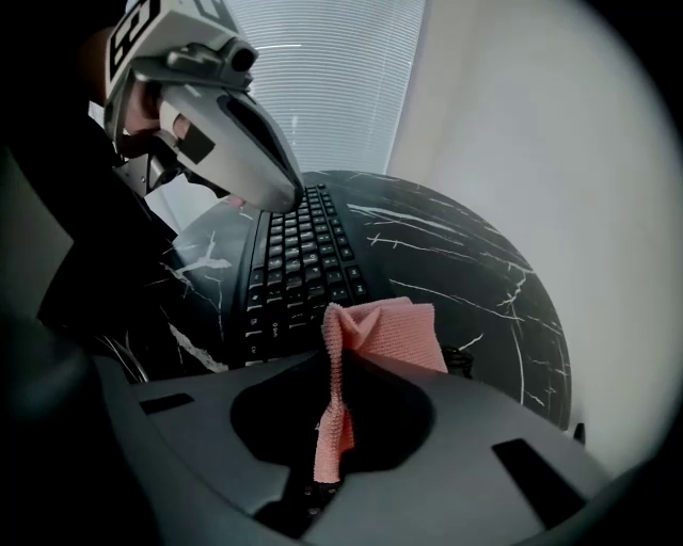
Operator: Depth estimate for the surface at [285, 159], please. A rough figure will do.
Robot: 9 cm
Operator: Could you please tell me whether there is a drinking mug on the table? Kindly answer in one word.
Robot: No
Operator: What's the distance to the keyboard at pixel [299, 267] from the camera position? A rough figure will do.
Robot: 16 cm
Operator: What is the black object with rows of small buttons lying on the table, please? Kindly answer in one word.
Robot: Keyboard
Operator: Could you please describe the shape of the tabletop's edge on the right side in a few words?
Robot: Curved and rounded
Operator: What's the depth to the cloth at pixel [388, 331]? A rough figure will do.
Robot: 12 cm
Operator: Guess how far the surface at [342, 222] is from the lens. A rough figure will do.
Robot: 21 cm
